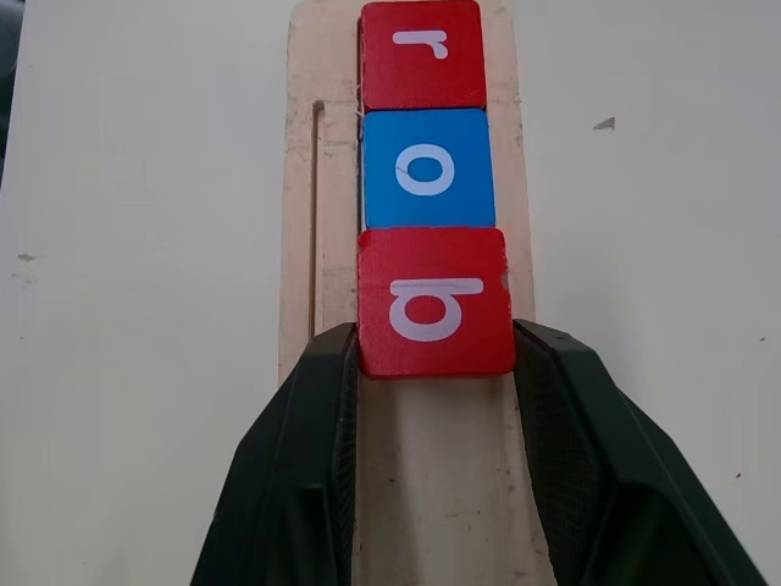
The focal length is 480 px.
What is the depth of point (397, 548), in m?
0.10
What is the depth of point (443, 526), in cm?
10.0
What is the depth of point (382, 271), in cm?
9.5
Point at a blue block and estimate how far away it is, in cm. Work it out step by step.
Location: (427, 158)
Opposite edges: (363, 169), (490, 167)
Apparent size = sqrt((490 - 363)**2 + (169 - 167)**2) = 127 px
Physical size ~ 2.8 cm
Depth = focal length * physical size / apparent size = 480 * 2.8 / 127 = 10.6 cm
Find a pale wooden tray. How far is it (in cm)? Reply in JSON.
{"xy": [446, 503], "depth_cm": 10.1}
